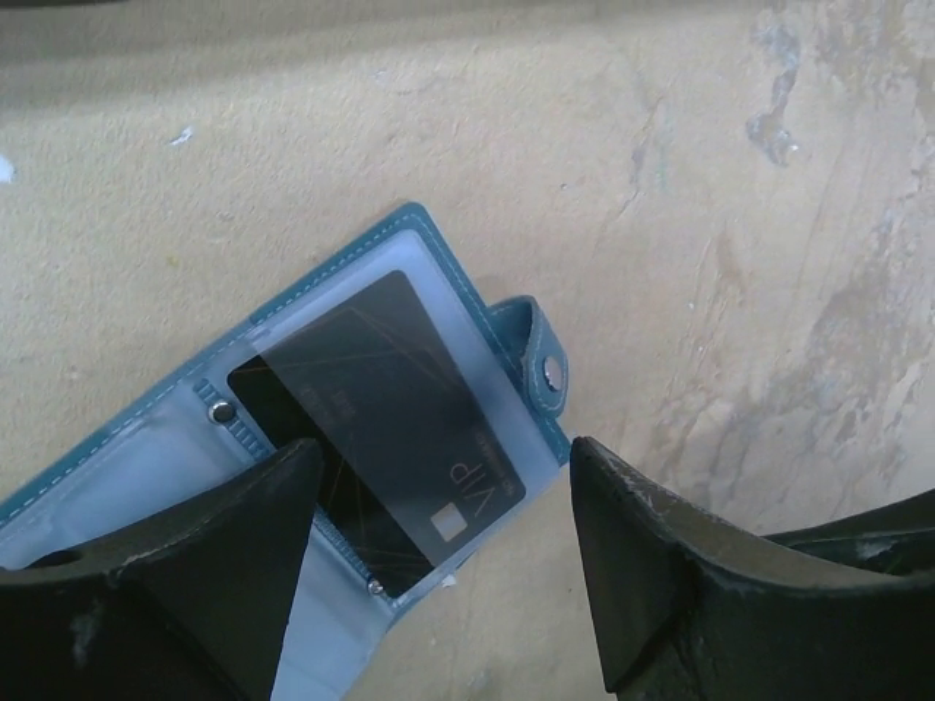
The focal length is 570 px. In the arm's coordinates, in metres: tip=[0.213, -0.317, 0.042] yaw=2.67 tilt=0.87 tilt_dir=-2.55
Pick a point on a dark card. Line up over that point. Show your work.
Dark card: pixel (420, 478)
Spot straight below the gripper: (414, 437)
Error right in the picture: about 0.002 m
Error up in the picture: about -0.013 m
Picture right, in the arm's axes = (cos(yaw), sin(yaw)) = (cos(2.67), sin(2.67)) = (-0.891, 0.454)
Picture up, in the arm's axes = (-sin(yaw), cos(yaw)) = (-0.454, -0.891)
Move = error right * picture right + error up * picture up = 0.002 * (-0.891, 0.454) + (-0.013) * (-0.454, -0.891) = (0.004, 0.012) m
Target = tip + move = (0.213, -0.317) + (0.004, 0.012) = (0.217, -0.305) m
Length of the move = sqrt(0.004^2 + 0.012^2) = 0.013 m
Already lined up (within 0.02 m)? 0.013 < 0.02, so yes
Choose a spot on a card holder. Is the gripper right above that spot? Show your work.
Card holder: pixel (433, 390)
Spot straight below the gripper: (414, 437)
Error right in the picture: about 0.006 m
Error up in the picture: about 0.013 m
Picture right, in the arm's axes = (cos(yaw), sin(yaw)) = (cos(2.67), sin(2.67)) = (-0.891, 0.454)
Picture up, in the arm's axes = (-sin(yaw), cos(yaw)) = (-0.454, -0.891)
Move = error right * picture right + error up * picture up = 0.006 * (-0.891, 0.454) + 0.013 * (-0.454, -0.891) = (-0.011, -0.009) m
Target = tip + move = (0.213, -0.317) + (-0.011, -0.009) = (0.202, -0.326) m
Length of the move = sqrt((-0.011)^2 + (-0.009)^2) = 0.014 m
Lined up (within 0.02 m)? 0.014 < 0.02, so yes
